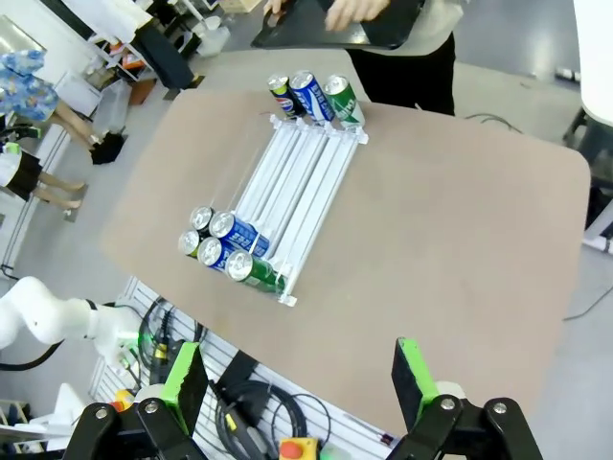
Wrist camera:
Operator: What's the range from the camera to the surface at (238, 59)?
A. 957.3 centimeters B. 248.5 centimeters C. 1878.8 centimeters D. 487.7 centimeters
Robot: B. 248.5 centimeters
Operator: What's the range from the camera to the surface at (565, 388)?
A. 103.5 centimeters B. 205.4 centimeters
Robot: A. 103.5 centimeters
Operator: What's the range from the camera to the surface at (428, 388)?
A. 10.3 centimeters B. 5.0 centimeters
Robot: A. 10.3 centimeters
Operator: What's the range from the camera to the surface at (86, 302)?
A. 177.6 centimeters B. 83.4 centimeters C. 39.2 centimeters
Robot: B. 83.4 centimeters
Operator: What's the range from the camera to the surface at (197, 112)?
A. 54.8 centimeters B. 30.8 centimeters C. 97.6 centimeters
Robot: C. 97.6 centimeters
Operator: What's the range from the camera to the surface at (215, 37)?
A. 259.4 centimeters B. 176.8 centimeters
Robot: A. 259.4 centimeters
